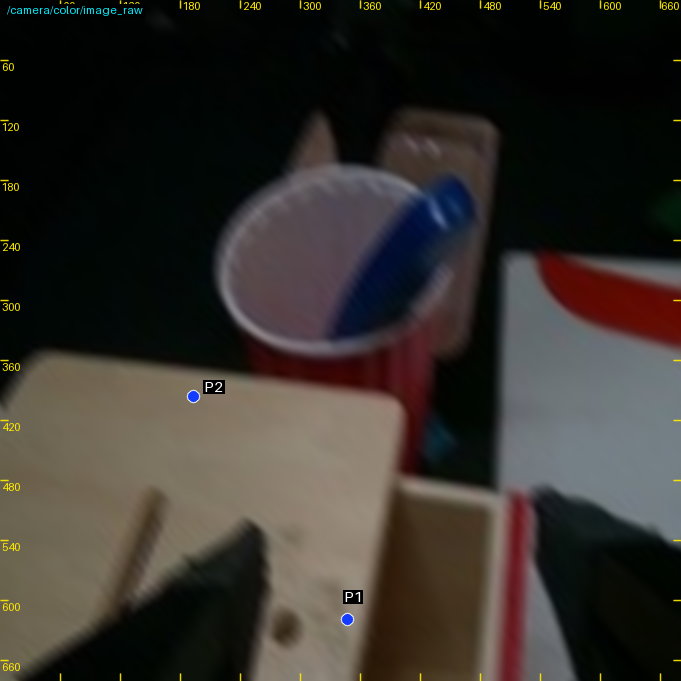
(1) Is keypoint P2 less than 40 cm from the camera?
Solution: yes
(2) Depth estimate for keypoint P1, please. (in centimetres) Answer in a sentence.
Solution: Measured from the camera, keypoint P1 is 17.3 cm away.
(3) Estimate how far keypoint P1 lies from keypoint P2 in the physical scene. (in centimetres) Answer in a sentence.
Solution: Keypoint P2 and keypoint P1 are 8.2 cm apart.
